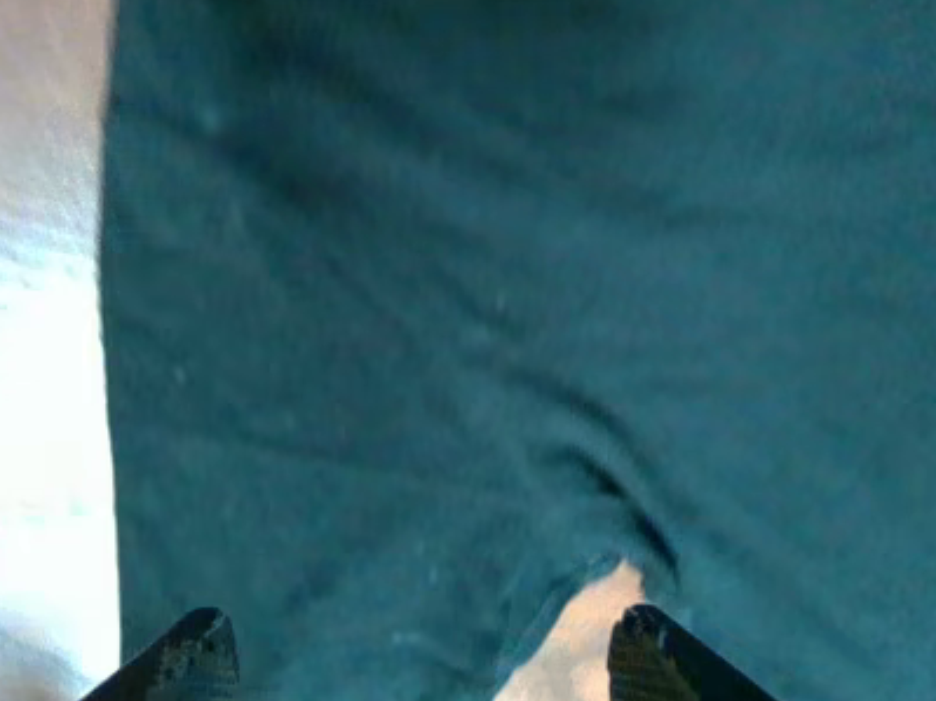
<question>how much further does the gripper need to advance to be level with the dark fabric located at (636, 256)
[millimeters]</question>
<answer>approximately 144 mm</answer>
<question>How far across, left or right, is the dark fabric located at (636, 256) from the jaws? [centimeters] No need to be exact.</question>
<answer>right 6 cm</answer>
